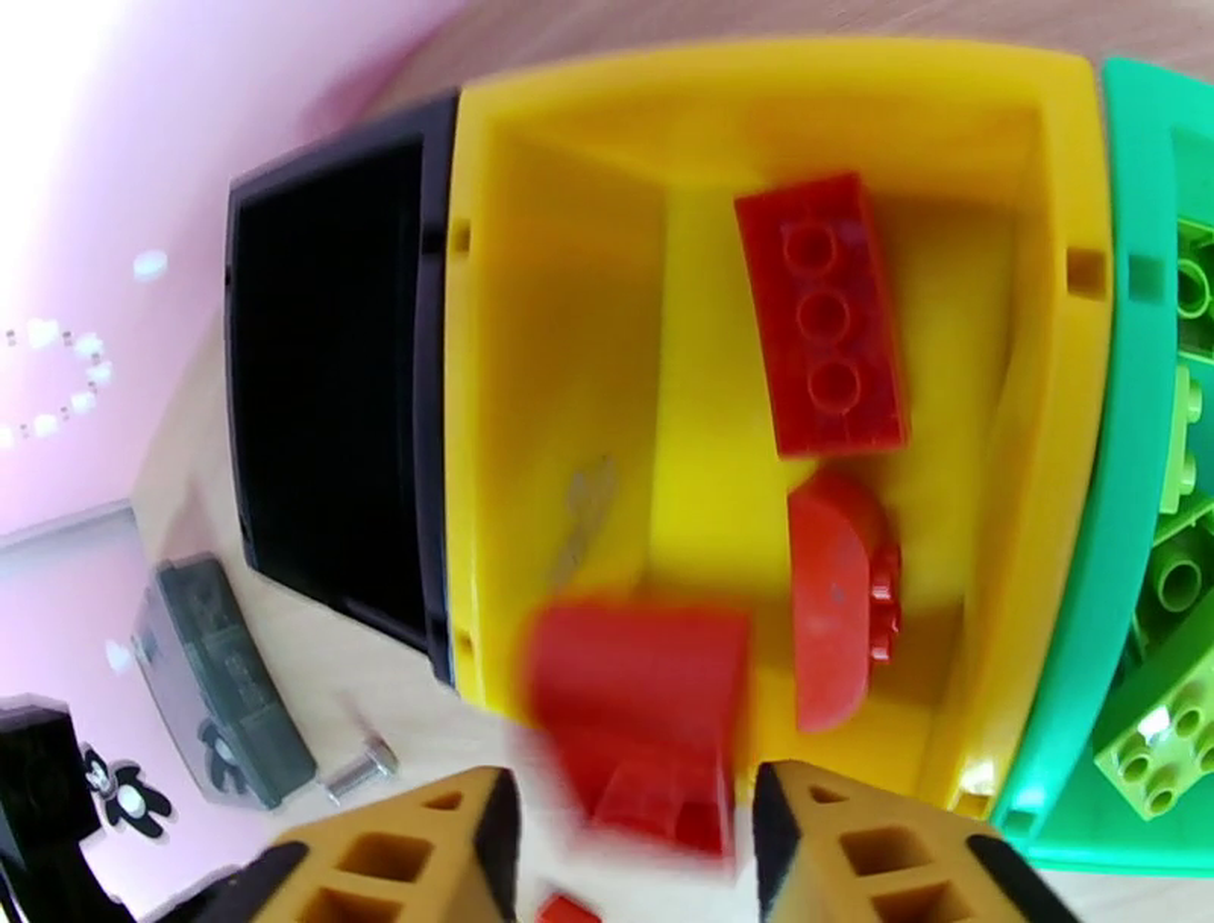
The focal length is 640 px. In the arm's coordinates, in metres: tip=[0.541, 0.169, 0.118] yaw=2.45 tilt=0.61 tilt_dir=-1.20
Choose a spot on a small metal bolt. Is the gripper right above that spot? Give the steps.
Small metal bolt: at (357, 767)
Going straight down, the gripper lands at: (785, 629)
Gap right in the image ≈ -0.238 m
Gap up in the image ≈ -0.157 m
Image right, in the arm's axes = (cos(yaw), sin(yaw)) = (cos(2.45), sin(2.45)) = (-0.770, 0.638)
Image up, in the arm's axes = (-sin(yaw), cos(yaw)) = (-0.638, -0.770)
Move = gap right × image right + gap up × image up = -0.238 × (-0.770, 0.638) + (-0.157) × (-0.638, -0.770) = (0.283, -0.031) m
Target = tip + move = (0.541, 0.169) + (0.283, -0.031) = (0.824, 0.138) m
Distance to move = √(0.283² + (-0.031)²) = 0.285 m
Lined up (within 0.02 m)? 0.285 ≥ 0.02, so no
